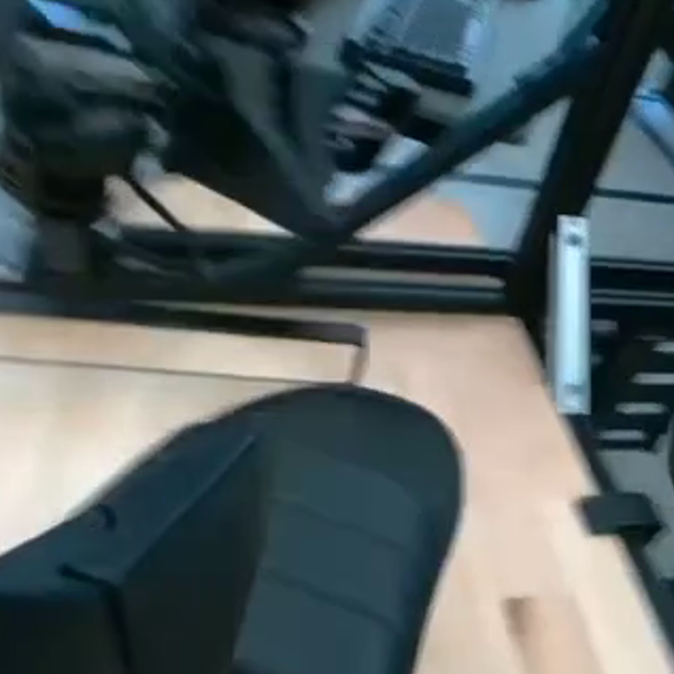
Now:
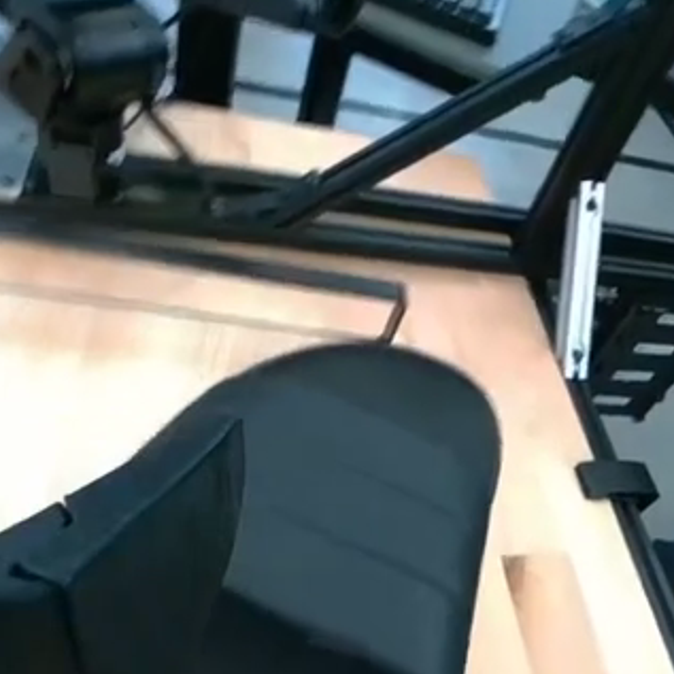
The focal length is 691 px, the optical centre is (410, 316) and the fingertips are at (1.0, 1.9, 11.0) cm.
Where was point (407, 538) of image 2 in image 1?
[346, 572]
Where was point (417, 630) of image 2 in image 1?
[357, 664]
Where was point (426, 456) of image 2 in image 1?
[381, 492]
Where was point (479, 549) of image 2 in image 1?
[431, 583]
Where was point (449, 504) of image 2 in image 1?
[401, 540]
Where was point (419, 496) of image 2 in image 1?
[372, 533]
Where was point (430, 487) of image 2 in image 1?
[382, 524]
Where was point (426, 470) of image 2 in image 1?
[380, 507]
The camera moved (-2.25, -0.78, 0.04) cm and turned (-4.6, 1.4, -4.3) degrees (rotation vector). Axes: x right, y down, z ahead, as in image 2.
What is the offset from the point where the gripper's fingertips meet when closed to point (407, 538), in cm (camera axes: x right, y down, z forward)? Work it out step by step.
Match in image 1: (346, 572)
Lens distortion: small
Corrected for the turn = (346, 572) rotated by (4.6, -1.4, 4.3) degrees = (314, 505)
Disparity in x = 314 - 407 = -93 px
Pixels from centre = 314 - 410 = -96 px
Depth = (focal length * move right - pixels from centre * move ahead) / disparity = (691 * (-2.25) - (-96) * 0.04) / (-93) = (-1554.75 - (-3.84)) / (-93) = -1550.91 / (-93) = 16.7 cm
Right of the camera = (x - centre x) * depth / focal length = (407 - 410) * 16.7 / 691 = -0.1 cm
Down from the camera = (y - centre y) * depth / focal length = (538 - 316) * 16.7 / 691 = 5.4 cm
Offset = (right, down, depth) - fingertips = (-0.1, 5.4, 16.7) - (1.0, 1.9, 11.0) = (-1.1, 3.5, 5.7) cm
Between the fingers? no
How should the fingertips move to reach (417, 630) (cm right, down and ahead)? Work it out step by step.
Match in image 1: (357, 664)
Lens distortion: small
Corrected for the turn = (357, 664) rotated by (4.6, -1.4, 4.3) degrees = (319, 593)
Disparity in x = 319 - 417 = -98 px
Pixels from centre = 319 - 410 = -91 px
Depth = (focal length * move right - pixels from centre * move ahead) / disparity = (691 * (-2.25) - (-91) * 0.04) / (-98) = (-1554.75 - (-3.64)) / (-98) = -1551.11 / (-98) = 15.8 cm
Right of the camera = (x - centre x) * depth / focal length = (417 - 410) * 15.8 / 691 = 0.2 cm
Down from the camera = (y - centre y) * depth / focal length = (630 - 316) * 15.8 / 691 = 7.2 cm
Offset = (right, down, depth) - fingertips = (0.2, 7.2, 15.8) - (1.0, 1.9, 11.0) = (-0.8, 5.3, 4.8) cm
Between the fingers? no
